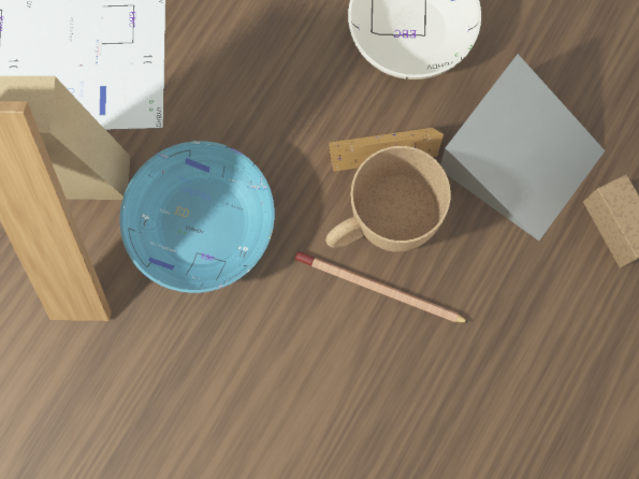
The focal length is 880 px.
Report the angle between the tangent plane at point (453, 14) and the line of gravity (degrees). 57°
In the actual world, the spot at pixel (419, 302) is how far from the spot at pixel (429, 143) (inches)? 5 inches
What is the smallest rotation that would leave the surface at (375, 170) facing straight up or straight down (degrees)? 86°
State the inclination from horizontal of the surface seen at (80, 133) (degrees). 90°
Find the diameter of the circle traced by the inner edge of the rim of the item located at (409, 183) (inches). 3 inches
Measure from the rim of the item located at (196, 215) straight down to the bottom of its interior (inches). 1 inch
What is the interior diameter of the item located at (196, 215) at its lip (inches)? 5 inches
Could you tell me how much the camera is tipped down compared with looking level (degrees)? 79°
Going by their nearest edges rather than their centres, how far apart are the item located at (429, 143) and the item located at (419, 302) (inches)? 3 inches
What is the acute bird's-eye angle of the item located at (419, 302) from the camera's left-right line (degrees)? 22°
